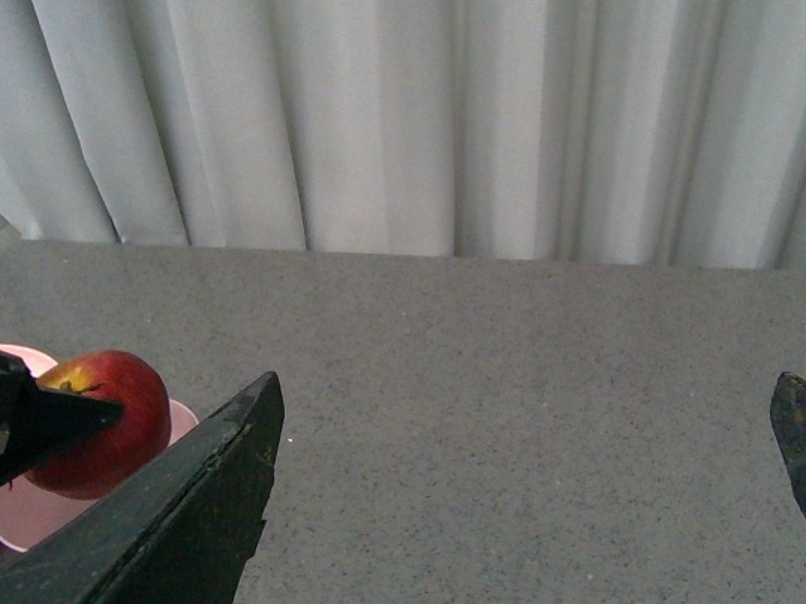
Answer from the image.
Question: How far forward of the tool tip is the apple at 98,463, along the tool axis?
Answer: Close to 12.9 cm.

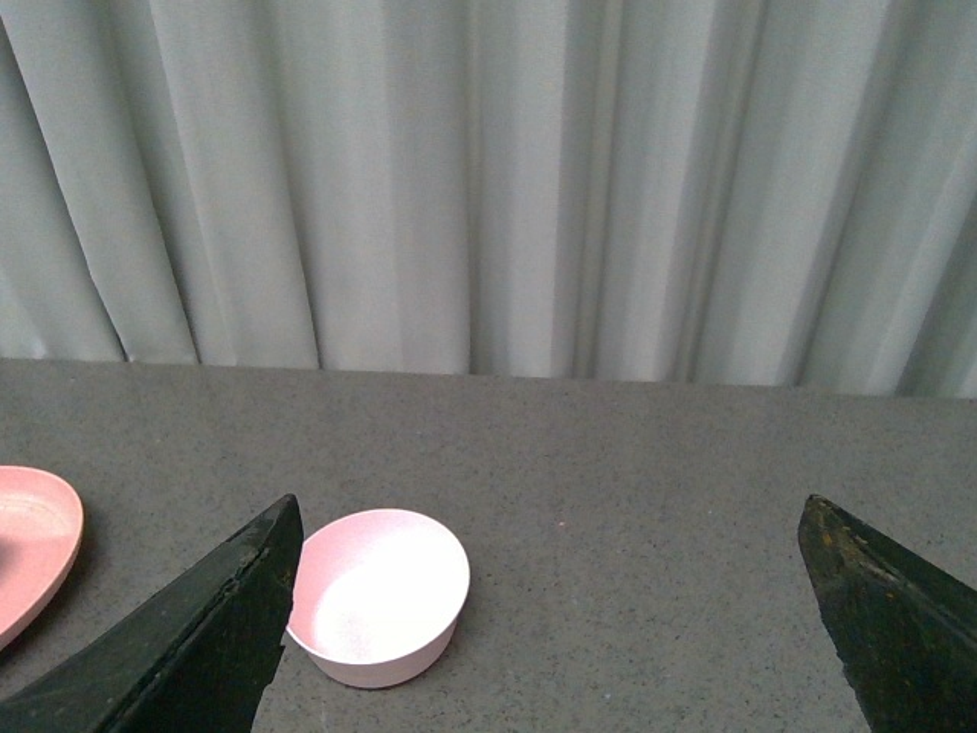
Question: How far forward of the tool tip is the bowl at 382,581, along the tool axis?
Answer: Close to 23.3 cm.

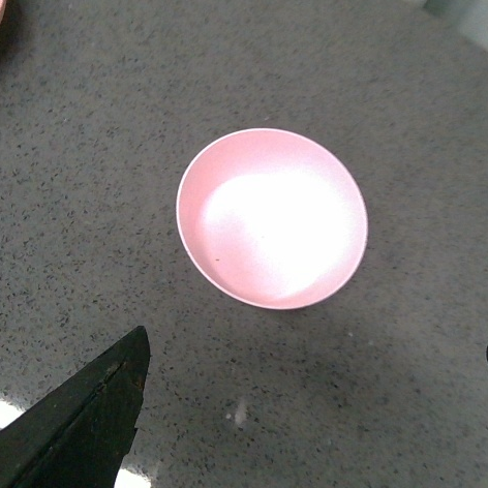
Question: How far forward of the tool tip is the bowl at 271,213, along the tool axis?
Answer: Close to 19.7 cm.

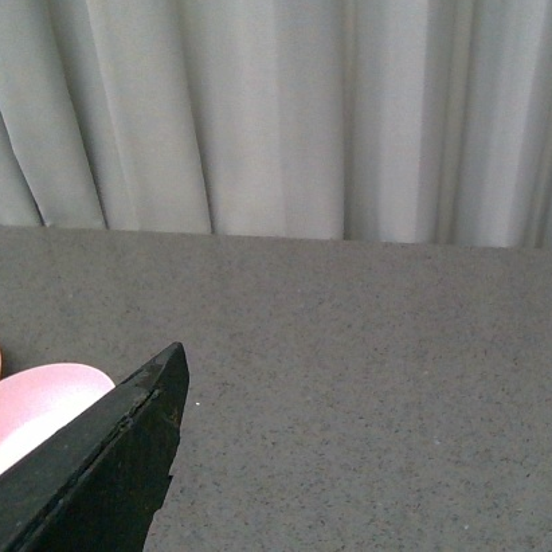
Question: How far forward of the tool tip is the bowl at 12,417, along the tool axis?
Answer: Close to 21.6 cm.

